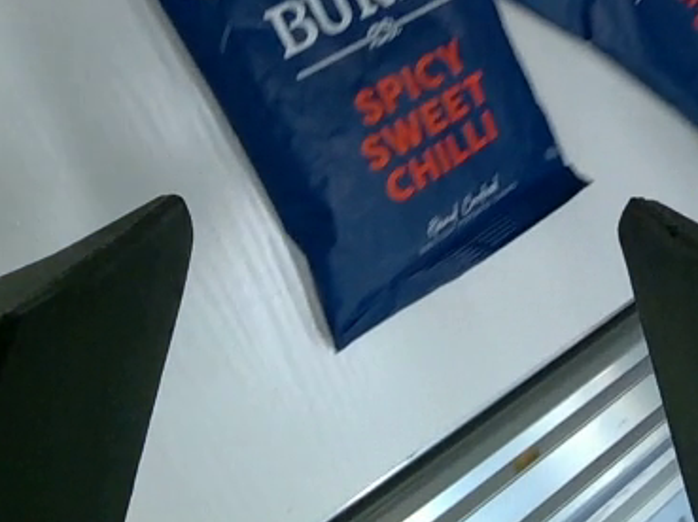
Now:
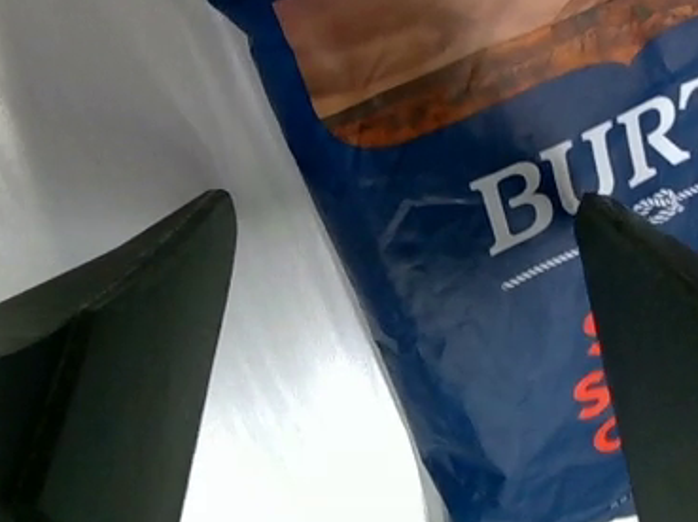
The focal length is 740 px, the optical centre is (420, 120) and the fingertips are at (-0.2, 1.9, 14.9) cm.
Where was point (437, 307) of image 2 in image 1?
[260, 89]
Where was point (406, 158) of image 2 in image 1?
[224, 1]
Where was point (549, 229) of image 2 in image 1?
[317, 42]
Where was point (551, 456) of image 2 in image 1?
[359, 197]
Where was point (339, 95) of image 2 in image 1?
out of view
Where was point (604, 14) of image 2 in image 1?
out of view
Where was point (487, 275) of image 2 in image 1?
[285, 71]
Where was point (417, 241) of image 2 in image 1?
[239, 49]
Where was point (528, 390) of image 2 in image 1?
[330, 145]
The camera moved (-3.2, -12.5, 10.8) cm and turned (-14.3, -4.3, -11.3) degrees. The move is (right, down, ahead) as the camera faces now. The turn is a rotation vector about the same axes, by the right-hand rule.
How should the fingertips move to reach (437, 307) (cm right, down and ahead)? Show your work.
Match in image 1: (260, 89)
Lens distortion: small
With the camera's turn undone = (260, 89) rotated by (14.3, 4.3, 11.3) degrees = (339, -126)
Parallax in y = -126 - 307 = -433 px
Pixels from centre = -126 - 120 = -246 px
Depth = (focal length * move down - pixels from centre * move ahead) / parallax = (740 * (-12.5) - (-246) * 10.8) / (-433) = (-9250 - (-2656.8)) / (-433) = -6593.2 / (-433) = 15.2 cm
Right of the camera = (x - centre x) * depth / focal length = (437 - 420) * 15.2 / 740 = 0.3 cm
Down from the camera = (y - centre y) * depth / focal length = (307 - 120) * 15.2 / 740 = 3.8 cm
Offset = (right, down, depth) - fingertips = (0.3, 3.8, 15.2) - (-0.2, 1.9, 14.9) = (0.5, 1.9, 0.3) cm
Would the fingertips close on that exact spot? maybe
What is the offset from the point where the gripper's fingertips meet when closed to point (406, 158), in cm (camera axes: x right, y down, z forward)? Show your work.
Match in image 1: (224, 1)
Lens distortion: small
With the camera's turn undone = (224, 1) rotated by (14.3, 4.3, 11.3) degrees = (317, -230)
Parallax in y = -230 - 158 = -388 px
Pixels from centre = -230 - 120 = -350 px
Depth = (focal length * move down - pixels from centre * move ahead) / parallax = (740 * (-12.5) - (-350) * 10.8) / (-388) = (-9250 - (-3780)) / (-388) = -5470 / (-388) = 14.1 cm
Right of the camera = (x - centre x) * depth / focal length = (406 - 420) * 14.1 / 740 = -0.3 cm
Down from the camera = (y - centre y) * depth / focal length = (158 - 120) * 14.1 / 740 = 0.7 cm
Offset = (right, down, depth) - fingertips = (-0.3, 0.7, 14.1) - (-0.2, 1.9, 14.9) = (-0.1, -1.2, -0.8) cm
Would the fingertips close on that exact spot? maybe
